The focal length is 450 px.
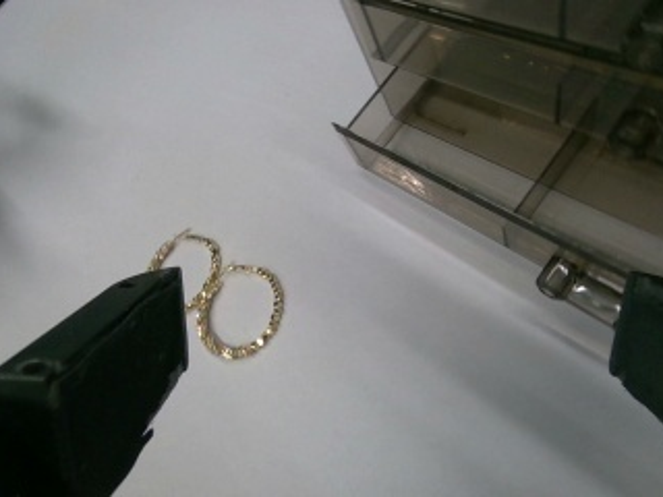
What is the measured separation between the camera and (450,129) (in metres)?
0.196

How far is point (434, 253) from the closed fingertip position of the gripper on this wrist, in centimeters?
7.1

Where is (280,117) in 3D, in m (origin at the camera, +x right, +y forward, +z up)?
(-0.027, 0.245, 0.071)

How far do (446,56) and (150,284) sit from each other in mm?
120

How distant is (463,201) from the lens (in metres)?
0.173

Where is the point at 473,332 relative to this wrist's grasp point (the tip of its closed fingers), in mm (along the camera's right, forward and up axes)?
(37, 48, -24)

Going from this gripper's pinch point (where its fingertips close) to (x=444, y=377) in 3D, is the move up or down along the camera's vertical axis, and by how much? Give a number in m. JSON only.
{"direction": "down", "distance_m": 0.039}

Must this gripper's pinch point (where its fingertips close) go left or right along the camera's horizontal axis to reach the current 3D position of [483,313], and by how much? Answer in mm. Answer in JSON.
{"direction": "right", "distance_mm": 41}

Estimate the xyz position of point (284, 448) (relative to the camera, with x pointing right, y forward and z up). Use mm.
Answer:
(-18, 172, -76)

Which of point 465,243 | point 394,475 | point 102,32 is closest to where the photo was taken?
point 394,475

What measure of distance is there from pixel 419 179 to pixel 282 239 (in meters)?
0.069

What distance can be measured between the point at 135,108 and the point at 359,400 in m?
0.248

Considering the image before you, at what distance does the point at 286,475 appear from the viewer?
16.8cm

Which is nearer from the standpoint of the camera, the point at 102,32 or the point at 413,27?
the point at 413,27

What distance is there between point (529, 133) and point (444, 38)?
63 millimetres

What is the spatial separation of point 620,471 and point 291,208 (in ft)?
0.529

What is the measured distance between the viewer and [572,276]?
0.443 feet

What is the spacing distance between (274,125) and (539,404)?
0.602ft

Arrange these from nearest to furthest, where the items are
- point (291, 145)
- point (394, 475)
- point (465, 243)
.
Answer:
point (394, 475)
point (465, 243)
point (291, 145)

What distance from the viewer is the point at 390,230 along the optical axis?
0.190 m

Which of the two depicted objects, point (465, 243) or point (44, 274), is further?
point (44, 274)

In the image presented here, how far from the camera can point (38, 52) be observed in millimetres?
405

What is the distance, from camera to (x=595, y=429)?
0.133 metres

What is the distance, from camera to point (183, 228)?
0.242 metres

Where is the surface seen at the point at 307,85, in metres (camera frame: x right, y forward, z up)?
(-0.013, 0.246, 0.089)

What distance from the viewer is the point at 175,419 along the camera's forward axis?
0.198 m

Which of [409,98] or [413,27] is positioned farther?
[409,98]
